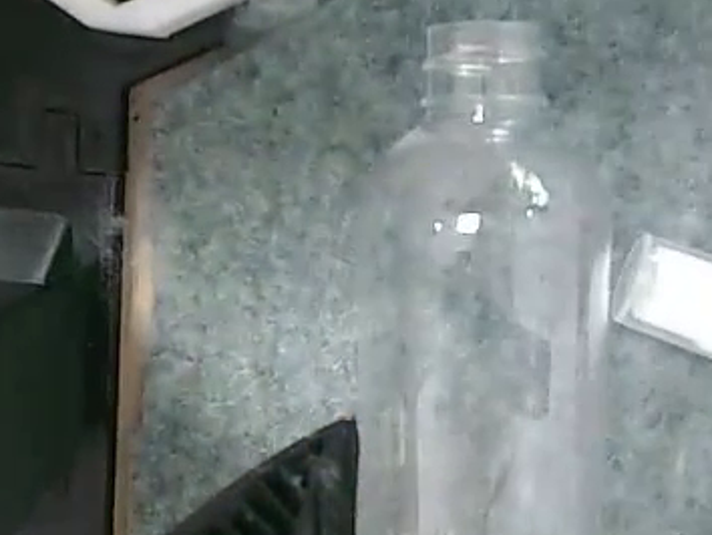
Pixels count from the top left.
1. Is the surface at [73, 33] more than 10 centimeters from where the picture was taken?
Yes
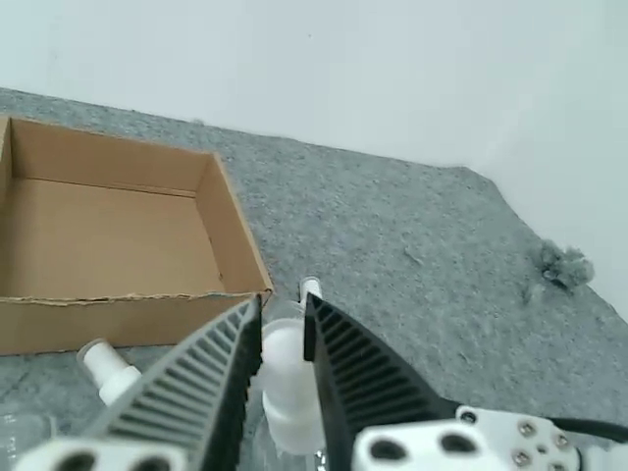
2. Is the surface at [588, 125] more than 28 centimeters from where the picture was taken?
Yes
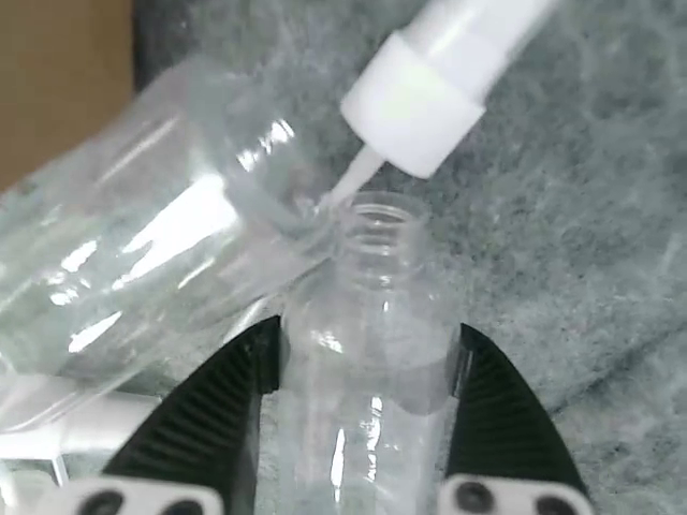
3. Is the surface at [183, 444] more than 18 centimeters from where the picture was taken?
No
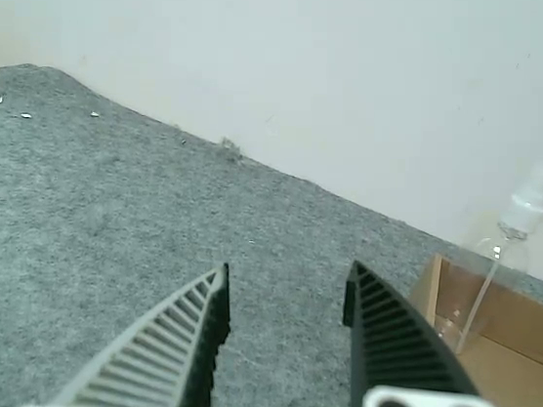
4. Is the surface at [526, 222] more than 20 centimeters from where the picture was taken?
Yes
